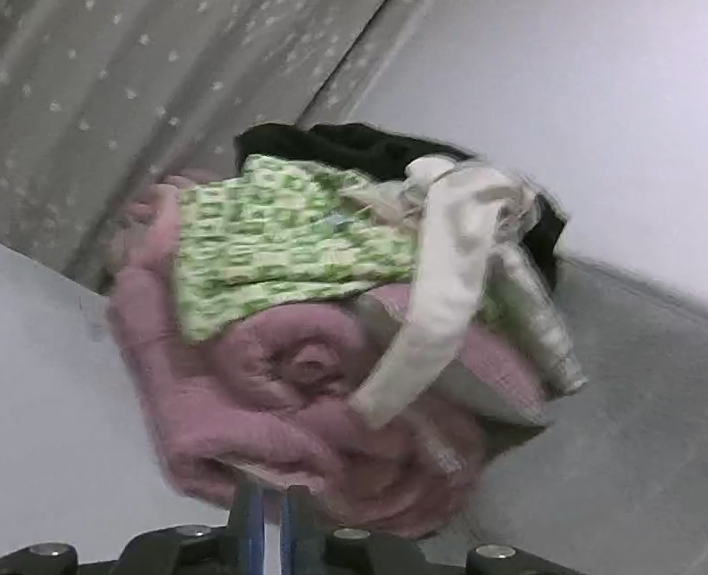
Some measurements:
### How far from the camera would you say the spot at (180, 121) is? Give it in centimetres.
The depth is 226.7 cm.

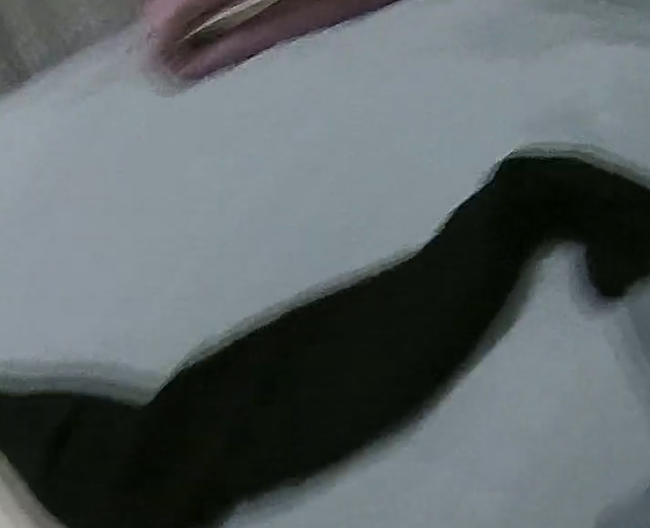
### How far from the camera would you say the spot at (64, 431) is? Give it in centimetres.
The depth is 36.6 cm.

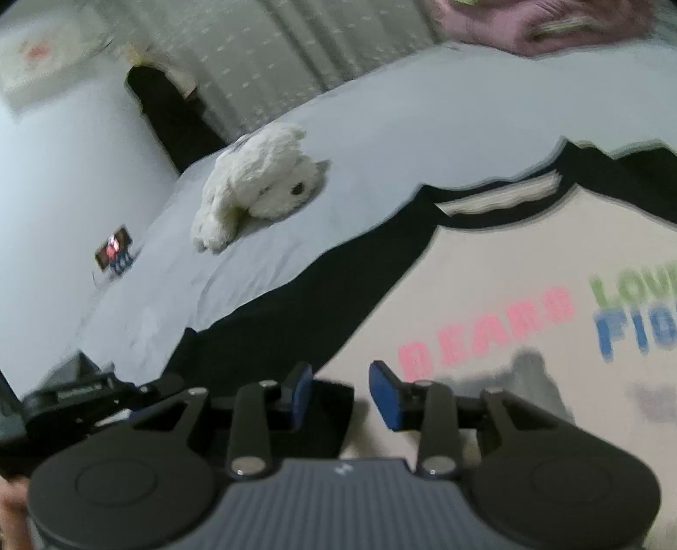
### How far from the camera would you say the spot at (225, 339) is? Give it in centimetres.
The depth is 29.6 cm.

